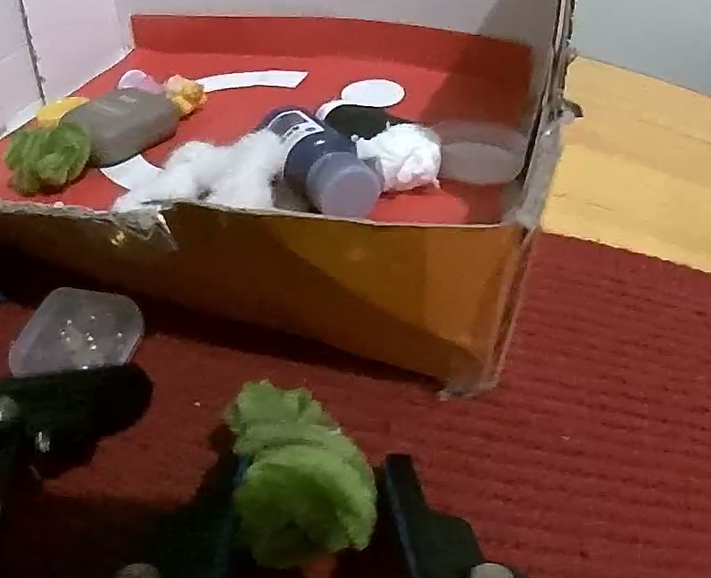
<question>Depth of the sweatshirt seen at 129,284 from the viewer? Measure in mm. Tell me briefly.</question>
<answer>I don't see any sweatshirt in this image.</answer>
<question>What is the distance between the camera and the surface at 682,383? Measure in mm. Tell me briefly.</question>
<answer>Close to 148 millimeters.</answer>
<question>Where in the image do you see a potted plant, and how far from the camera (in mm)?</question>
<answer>This photo doesn't show any potted plant.</answer>
